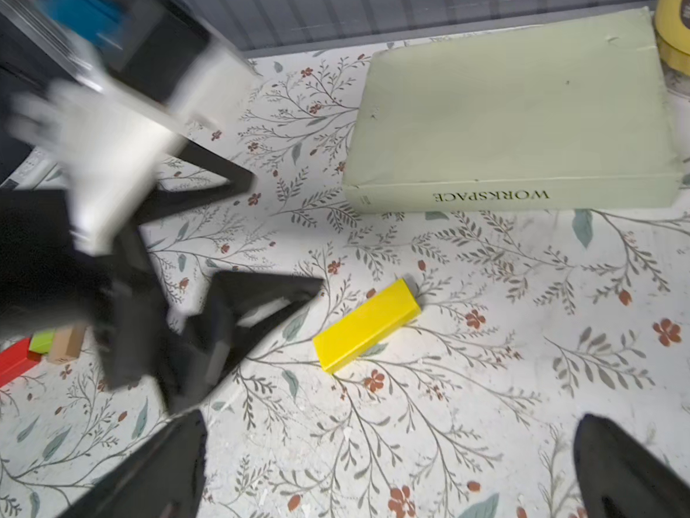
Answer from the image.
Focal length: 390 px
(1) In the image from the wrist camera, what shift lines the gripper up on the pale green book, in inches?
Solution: 4.0 inches right, 0.3 inches up
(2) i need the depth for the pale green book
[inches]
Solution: 13.6 inches
